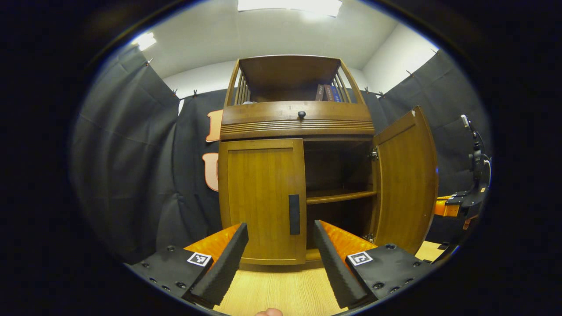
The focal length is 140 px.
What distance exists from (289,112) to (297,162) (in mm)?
201

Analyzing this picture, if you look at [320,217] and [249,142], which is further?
[320,217]

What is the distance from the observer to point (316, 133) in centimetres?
44.4

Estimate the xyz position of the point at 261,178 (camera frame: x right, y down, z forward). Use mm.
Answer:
(-58, 62, 434)

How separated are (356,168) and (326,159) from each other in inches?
8.41

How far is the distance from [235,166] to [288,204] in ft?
0.716

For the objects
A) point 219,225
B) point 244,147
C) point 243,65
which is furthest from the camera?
point 219,225

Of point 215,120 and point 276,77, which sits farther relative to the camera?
point 215,120

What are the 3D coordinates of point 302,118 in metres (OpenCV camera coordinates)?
(0.080, -0.166, 0.456)

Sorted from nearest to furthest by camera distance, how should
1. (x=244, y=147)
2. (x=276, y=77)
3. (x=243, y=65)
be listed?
(x=244, y=147)
(x=243, y=65)
(x=276, y=77)

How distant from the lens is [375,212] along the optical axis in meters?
0.388

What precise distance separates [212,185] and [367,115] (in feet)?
3.433

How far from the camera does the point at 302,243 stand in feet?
1.321

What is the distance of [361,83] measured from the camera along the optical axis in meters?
1.445

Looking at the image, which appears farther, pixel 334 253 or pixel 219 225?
pixel 219 225

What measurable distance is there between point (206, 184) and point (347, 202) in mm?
969

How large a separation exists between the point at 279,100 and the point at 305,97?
183mm

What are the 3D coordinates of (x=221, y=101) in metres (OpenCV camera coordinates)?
(-0.510, -0.597, 1.061)

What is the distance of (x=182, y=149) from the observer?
94.7cm

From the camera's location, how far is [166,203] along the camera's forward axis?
2.411ft

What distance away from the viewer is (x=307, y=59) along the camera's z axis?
23.14 inches

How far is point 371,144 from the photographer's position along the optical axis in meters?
0.440

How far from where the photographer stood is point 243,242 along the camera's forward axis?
0.408 feet
